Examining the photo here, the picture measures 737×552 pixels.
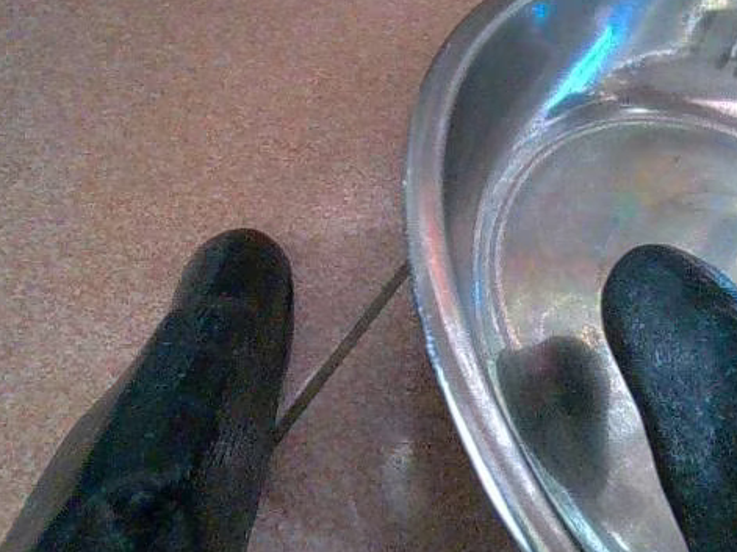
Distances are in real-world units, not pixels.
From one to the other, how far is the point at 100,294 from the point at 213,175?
0.030 m

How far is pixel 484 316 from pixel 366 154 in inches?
1.64

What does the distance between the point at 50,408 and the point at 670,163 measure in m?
0.139

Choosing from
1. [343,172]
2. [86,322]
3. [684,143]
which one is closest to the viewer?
[86,322]

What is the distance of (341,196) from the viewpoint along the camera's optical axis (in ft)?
0.405

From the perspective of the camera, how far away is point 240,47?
0.136 m

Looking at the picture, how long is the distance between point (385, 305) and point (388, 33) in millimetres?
71

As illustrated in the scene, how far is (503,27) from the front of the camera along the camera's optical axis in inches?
4.50

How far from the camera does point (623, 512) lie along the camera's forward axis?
100mm

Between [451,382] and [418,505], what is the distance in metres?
0.035

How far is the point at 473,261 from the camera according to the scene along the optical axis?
12.0 cm

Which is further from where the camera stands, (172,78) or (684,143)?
(684,143)

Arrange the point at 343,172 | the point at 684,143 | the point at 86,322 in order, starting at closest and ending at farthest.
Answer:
the point at 86,322 → the point at 343,172 → the point at 684,143

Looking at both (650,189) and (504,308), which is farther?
(650,189)

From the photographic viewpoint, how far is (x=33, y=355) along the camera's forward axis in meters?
0.100

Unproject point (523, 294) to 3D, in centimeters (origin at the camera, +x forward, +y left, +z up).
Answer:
(12.0, -3.0, -0.4)

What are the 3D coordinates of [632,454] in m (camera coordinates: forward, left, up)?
(0.104, -0.044, -0.030)

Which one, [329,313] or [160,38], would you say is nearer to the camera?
[329,313]

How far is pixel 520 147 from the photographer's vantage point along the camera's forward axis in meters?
0.135

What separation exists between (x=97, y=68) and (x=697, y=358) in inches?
4.67

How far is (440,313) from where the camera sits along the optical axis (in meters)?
0.078

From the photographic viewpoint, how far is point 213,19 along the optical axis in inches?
5.42

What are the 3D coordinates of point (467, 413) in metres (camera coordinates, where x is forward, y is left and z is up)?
(0.071, -0.011, -0.016)
